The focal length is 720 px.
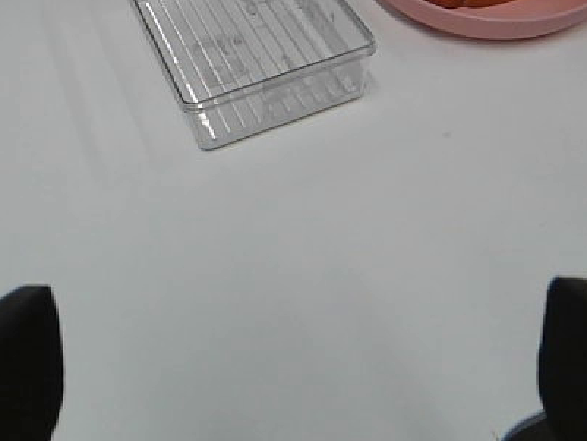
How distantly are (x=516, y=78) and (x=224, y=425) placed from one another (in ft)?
1.004

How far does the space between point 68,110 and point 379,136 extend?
8.57 inches

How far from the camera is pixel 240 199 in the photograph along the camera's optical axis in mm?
451

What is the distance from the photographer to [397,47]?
0.527 meters

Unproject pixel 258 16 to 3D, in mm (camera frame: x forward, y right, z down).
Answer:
(552, -28, -159)

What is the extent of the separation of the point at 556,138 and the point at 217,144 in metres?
0.223

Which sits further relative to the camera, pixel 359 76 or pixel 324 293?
pixel 359 76

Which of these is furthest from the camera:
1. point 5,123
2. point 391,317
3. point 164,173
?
point 5,123

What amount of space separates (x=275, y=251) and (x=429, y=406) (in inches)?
4.76

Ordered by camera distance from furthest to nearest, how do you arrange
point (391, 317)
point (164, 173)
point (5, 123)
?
point (5, 123) → point (164, 173) → point (391, 317)

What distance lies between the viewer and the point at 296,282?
416mm

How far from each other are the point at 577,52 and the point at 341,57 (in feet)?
0.609

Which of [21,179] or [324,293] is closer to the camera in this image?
[324,293]

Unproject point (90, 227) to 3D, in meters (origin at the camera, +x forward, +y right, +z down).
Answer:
(0.444, -0.124, 0.004)

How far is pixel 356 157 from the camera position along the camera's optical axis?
46.8cm

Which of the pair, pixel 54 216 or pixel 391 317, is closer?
pixel 391 317

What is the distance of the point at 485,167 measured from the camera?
0.458 metres

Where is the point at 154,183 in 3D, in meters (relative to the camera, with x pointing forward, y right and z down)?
(0.462, -0.089, -0.023)

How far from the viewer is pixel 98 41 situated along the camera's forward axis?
54.3 cm

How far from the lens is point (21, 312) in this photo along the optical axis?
4.20 inches

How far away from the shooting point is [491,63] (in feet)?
1.680

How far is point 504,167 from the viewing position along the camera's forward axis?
45.7cm

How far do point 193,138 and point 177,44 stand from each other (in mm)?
98
